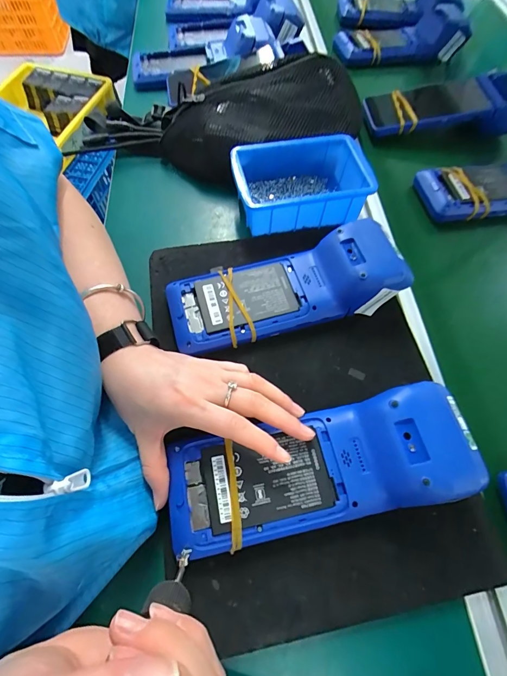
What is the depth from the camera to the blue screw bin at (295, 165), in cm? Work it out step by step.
Opposite edges: (237, 194), (375, 176)
Real span parallel to the image plane ≈ 16.3 cm
Span in the image = √((375 − 237)² + (194 − 176)²) = 139 px
Focal length ≈ 330 px
Depth = focal length × real span / span in the image = 330 × 16.3 / 139 = 38.7 cm
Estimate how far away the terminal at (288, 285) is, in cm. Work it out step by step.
Opposite edges: (172, 332), (400, 256)
Real span parallel to the image plane ≈ 22.9 cm
Span in the image = √((400 − 172)² + (332 − 256)²) = 240 px
Depth = focal length × real span / span in the image = 330 × 22.9 / 240 = 31.5 cm
